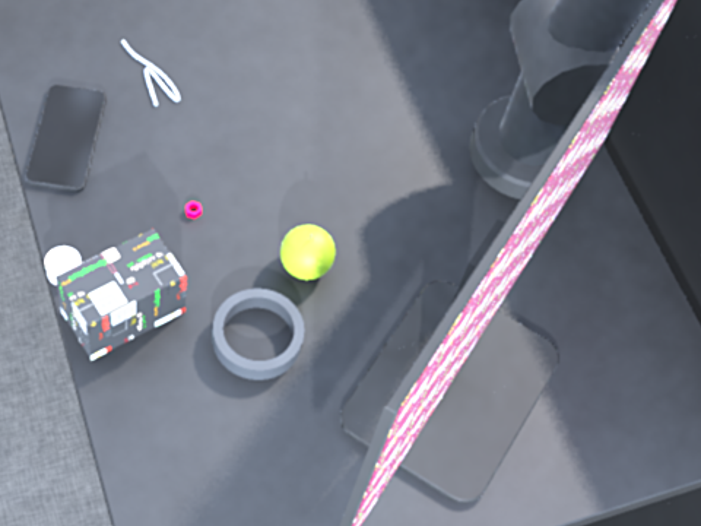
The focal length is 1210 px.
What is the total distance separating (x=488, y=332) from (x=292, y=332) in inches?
8.49

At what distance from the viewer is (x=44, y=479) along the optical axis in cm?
205.8

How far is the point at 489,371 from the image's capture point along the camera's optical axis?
131.2 cm

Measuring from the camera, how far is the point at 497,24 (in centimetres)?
157.8

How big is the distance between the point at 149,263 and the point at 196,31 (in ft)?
1.28

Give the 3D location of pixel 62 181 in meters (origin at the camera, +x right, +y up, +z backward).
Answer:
(-0.326, 0.092, -1.366)

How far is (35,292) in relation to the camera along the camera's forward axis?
223.3 centimetres

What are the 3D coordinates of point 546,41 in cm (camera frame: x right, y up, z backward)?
(20.5, 23.1, -127.2)

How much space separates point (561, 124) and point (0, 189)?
1.33 meters

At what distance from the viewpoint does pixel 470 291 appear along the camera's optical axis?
0.81 m

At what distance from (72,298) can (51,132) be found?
269mm

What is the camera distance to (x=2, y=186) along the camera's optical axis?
7.670 feet

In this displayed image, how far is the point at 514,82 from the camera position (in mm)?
1532

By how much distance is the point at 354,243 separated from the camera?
1.38 m

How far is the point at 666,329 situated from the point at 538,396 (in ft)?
0.61

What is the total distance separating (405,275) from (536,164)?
0.21 metres

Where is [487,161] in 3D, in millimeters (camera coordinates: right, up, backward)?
(160, 119, -1424)

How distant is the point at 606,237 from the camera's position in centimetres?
143.1
